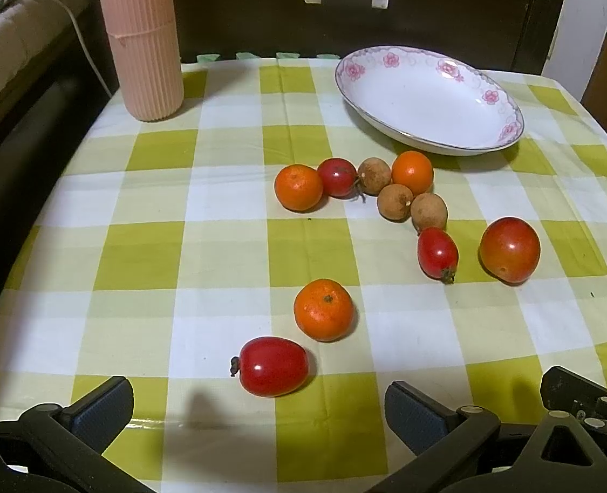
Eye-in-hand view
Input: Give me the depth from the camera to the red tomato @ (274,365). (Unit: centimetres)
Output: approximately 18.1 centimetres
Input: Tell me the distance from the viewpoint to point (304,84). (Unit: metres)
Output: approximately 0.389 metres
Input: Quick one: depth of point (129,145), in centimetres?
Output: approximately 31.6 centimetres
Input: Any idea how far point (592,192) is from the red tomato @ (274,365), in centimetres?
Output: approximately 34.8 centimetres
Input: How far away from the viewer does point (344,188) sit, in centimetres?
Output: approximately 27.8 centimetres
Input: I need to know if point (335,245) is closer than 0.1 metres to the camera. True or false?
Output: false
